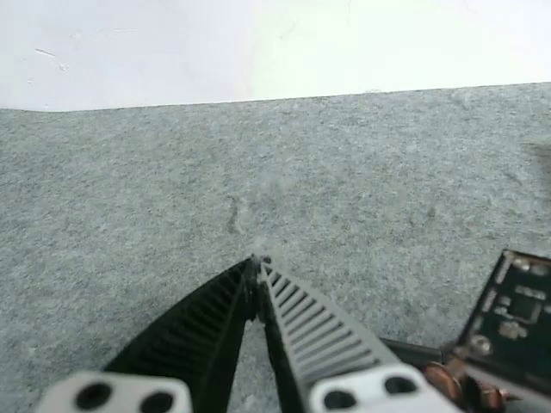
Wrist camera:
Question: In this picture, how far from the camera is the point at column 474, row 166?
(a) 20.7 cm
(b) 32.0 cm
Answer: b

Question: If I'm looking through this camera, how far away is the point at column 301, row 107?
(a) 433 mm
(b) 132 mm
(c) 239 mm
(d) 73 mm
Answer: a

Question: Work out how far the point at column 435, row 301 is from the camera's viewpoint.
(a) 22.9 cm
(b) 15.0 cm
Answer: a

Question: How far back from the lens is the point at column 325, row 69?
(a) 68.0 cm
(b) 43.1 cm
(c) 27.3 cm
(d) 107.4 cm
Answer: b

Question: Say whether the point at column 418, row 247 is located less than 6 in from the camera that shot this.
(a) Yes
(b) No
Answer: b

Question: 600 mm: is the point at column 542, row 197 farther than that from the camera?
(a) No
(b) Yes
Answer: a

